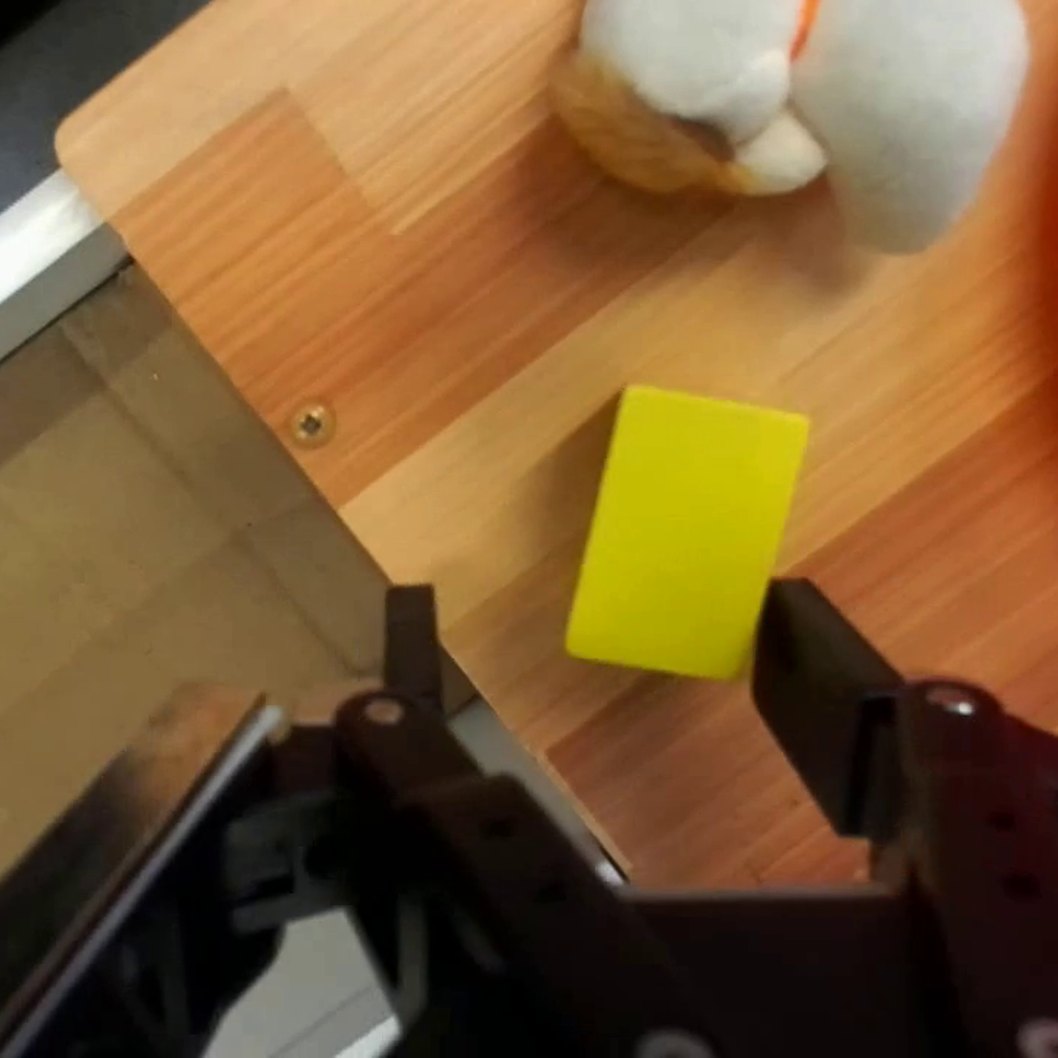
A ruler laid along the small yellow block at <701, 453> would read about 1.7 in.
